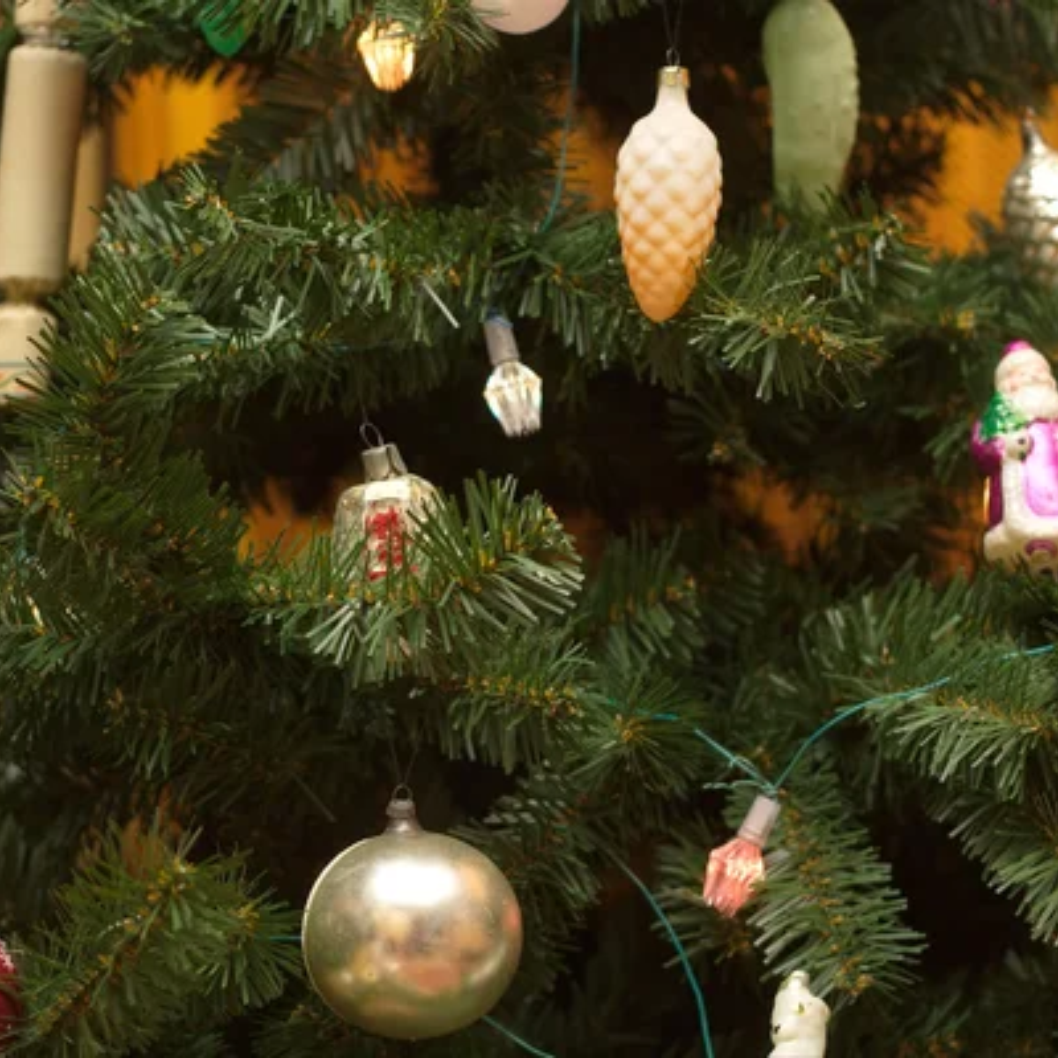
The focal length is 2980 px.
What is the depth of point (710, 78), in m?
1.014
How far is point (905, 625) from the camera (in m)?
0.902
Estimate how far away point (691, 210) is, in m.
0.854
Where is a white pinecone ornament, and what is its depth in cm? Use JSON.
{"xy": [667, 199], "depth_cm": 85.5}
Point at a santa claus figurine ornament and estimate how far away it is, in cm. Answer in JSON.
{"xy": [1038, 469], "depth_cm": 89.4}
